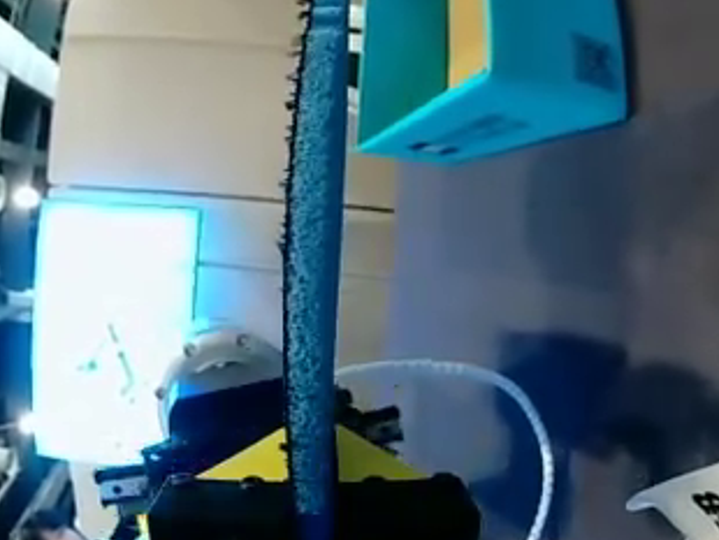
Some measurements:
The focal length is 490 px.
I'm checking: the surface at (272, 8) further than 300 cm from the camera? Return a boolean.
false
How far into the scene is the surface at (400, 223), counting from the camera (centimeters)? Number only.
89
Which of the surface at (38, 110) or the side sticker at (599, 49) is the shorter distance from the camera?
side sticker at (599, 49)
Estimate the extra distance from the camera to the surface at (376, 286) compared with the surface at (193, 246). Answer in centimeters. Number only.
37
distance from camera to the surface at (529, 24) (centimeters)? Number only.
31
